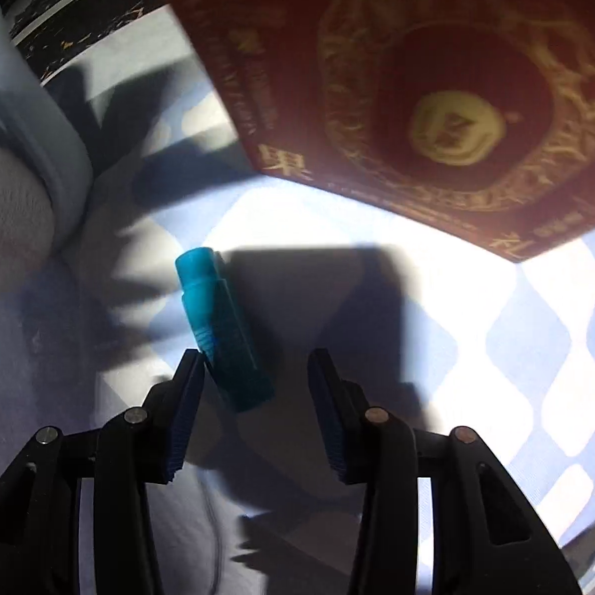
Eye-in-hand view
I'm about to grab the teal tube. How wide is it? 20 mm.
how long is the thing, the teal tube 68 mm.
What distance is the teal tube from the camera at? 118 mm.
